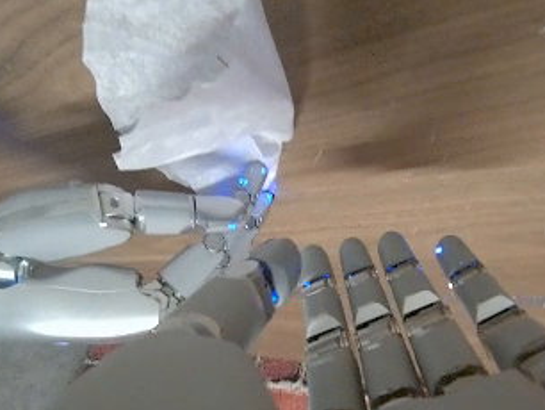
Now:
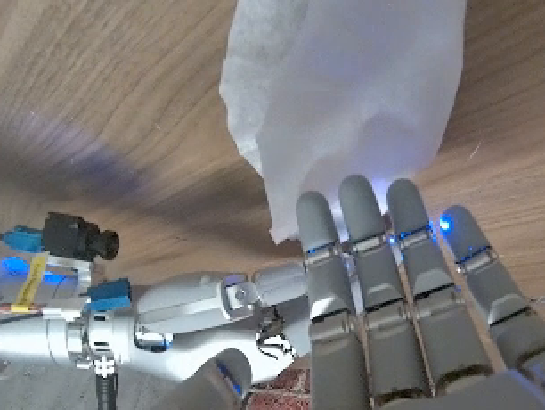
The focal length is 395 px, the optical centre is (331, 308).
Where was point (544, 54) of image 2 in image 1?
[360, 87]
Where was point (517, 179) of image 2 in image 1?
[354, 186]
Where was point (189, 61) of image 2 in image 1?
[42, 9]
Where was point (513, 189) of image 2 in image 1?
[353, 195]
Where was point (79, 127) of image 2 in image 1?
out of view
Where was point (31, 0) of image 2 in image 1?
out of view
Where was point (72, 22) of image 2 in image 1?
out of view
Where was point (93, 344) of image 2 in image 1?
out of view
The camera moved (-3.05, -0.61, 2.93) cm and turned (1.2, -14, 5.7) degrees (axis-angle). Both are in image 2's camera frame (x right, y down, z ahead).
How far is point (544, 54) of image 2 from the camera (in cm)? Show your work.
Same point in image 1: (360, 87)
Lens distortion: small, but non-square pixels can throw off triangulation
Depth by eye ≈ 14.5 cm
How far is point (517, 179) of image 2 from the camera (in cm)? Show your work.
Same point in image 1: (354, 186)
Lens distortion: small, but non-square pixels can throw off triangulation
Depth by eye ≈ 20.5 cm
